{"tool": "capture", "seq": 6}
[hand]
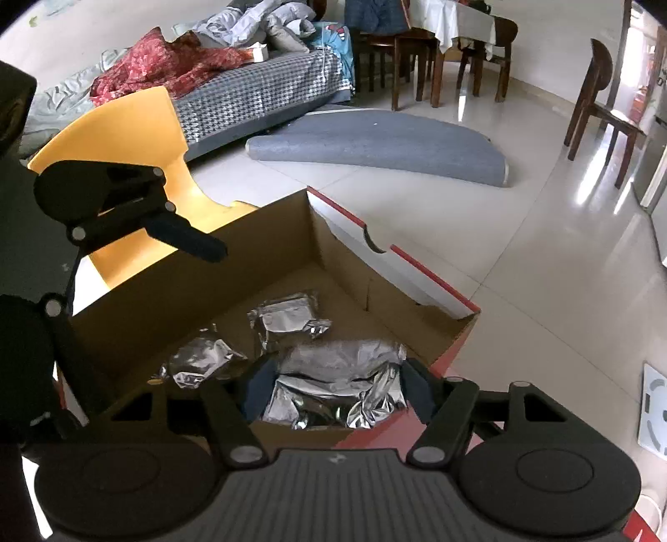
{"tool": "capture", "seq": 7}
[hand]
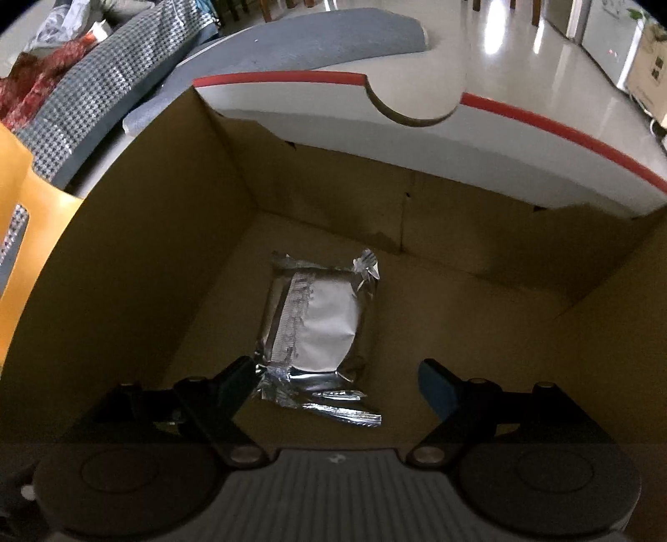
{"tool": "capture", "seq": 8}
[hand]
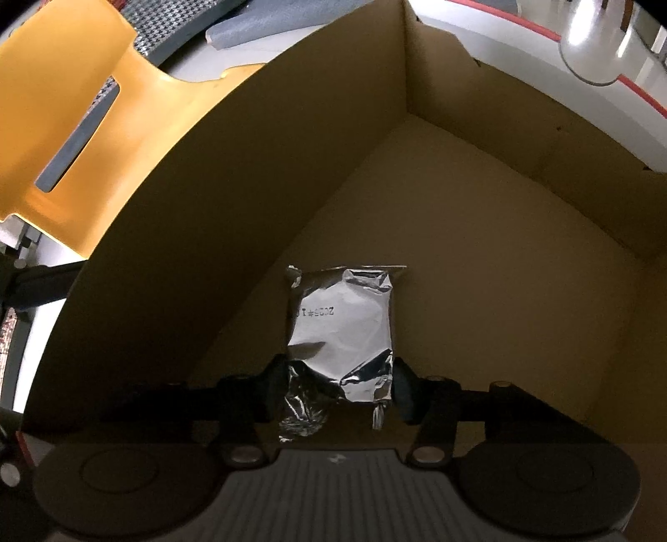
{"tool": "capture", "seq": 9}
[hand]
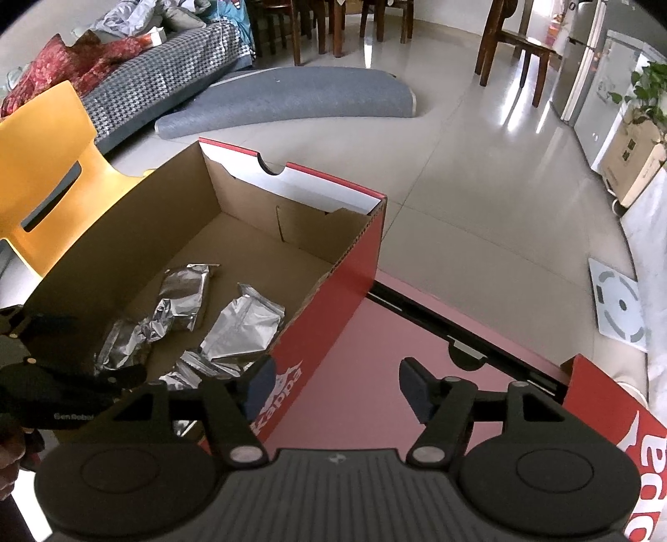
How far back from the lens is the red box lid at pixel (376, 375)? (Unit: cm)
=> approx. 27.3 centimeters
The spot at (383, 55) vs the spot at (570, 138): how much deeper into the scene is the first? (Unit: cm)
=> approx. 47.7 centimeters
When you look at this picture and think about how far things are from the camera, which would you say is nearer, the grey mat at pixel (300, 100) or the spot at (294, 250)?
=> the spot at (294, 250)
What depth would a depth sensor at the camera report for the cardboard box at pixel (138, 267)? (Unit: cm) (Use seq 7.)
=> approx. 15.0 centimeters
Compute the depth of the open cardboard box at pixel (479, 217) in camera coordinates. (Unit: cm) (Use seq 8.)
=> approx. 18.0 centimeters
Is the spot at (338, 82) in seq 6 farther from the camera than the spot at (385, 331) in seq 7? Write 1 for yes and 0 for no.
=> 1
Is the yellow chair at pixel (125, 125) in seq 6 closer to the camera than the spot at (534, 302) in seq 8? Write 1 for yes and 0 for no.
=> 0
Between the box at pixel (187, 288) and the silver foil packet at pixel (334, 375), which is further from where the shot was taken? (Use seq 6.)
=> the box
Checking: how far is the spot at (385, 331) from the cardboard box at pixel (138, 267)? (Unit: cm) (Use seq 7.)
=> approx. 14.7 centimeters
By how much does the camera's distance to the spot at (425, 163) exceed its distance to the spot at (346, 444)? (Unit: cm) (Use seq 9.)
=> approx. 65.1 centimeters
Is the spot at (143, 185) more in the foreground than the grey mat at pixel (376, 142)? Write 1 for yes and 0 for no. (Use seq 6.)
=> 1
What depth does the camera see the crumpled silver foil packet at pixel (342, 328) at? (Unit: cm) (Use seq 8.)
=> approx. 13.7 centimeters
